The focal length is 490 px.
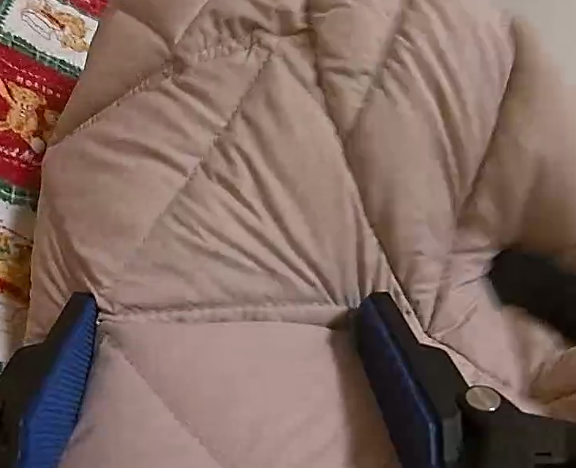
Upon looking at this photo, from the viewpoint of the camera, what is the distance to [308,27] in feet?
0.461

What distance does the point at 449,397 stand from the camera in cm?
8.5

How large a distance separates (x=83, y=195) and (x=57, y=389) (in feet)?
0.188

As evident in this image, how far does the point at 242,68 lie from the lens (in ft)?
0.444

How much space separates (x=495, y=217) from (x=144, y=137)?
117 millimetres

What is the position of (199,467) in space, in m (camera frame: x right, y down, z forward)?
(-0.017, 0.048, 0.091)

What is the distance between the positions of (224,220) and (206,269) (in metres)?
0.013

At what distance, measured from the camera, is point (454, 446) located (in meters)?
0.076

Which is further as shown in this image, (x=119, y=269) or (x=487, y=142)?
(x=487, y=142)

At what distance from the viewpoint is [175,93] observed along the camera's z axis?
131 millimetres

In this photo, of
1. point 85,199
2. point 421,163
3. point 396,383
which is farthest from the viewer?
point 421,163

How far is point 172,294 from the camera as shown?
0.116m

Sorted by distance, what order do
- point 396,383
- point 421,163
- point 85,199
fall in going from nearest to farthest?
point 396,383, point 85,199, point 421,163

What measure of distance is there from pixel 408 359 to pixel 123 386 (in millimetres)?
61

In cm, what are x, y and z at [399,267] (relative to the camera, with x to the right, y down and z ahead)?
(3.3, 1.0, 14.1)

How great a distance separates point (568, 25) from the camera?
128.8cm

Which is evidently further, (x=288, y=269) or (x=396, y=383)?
(x=288, y=269)

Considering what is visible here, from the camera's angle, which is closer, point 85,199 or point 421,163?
point 85,199

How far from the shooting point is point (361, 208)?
13.7cm

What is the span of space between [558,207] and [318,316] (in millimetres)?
93

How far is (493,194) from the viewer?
15.5 cm

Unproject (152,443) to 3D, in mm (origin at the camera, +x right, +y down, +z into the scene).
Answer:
(-26, 44, 92)
